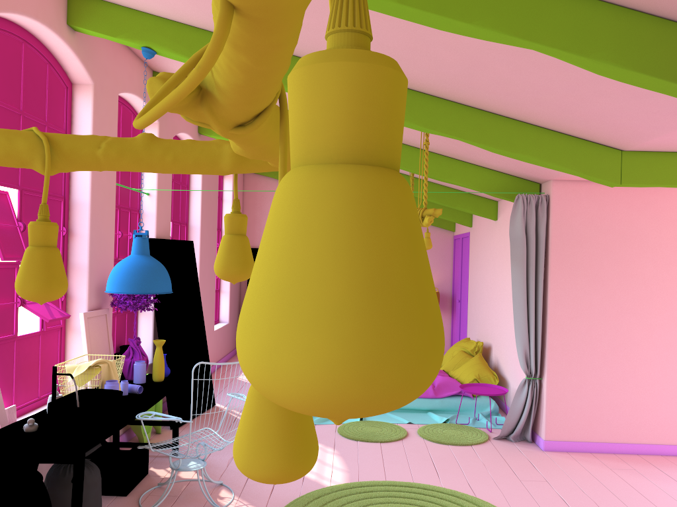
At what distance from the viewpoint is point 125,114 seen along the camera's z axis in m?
6.55

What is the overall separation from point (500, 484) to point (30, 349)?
166 inches

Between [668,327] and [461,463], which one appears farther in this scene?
[668,327]

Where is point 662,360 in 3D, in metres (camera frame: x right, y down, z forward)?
(3.48, 1.07, 6.30)

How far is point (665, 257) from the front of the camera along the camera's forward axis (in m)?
6.30

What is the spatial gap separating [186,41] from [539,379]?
4993mm

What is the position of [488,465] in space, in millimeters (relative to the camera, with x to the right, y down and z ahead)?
(1492, 2041, 5814)

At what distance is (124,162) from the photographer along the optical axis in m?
1.31

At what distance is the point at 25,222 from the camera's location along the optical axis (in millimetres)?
4610

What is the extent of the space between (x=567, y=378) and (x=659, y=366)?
99 cm

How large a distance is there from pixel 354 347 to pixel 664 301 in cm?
701

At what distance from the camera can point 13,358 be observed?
4506 mm

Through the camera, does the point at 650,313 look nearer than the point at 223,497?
No

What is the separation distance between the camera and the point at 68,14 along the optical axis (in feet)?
15.5

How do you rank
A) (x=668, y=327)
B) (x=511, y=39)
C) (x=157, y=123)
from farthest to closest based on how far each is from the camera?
(x=157, y=123), (x=668, y=327), (x=511, y=39)

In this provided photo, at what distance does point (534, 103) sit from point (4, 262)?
13.3 ft

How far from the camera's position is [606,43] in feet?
8.63

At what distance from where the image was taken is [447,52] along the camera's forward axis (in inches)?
147

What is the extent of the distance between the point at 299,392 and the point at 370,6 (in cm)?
282

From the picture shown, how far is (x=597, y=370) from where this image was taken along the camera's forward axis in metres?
6.32

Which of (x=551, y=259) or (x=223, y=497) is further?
(x=551, y=259)

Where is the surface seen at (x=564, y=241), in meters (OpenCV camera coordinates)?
(2.44, -0.20, 6.33)

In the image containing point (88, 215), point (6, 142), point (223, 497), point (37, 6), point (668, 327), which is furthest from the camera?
point (668, 327)
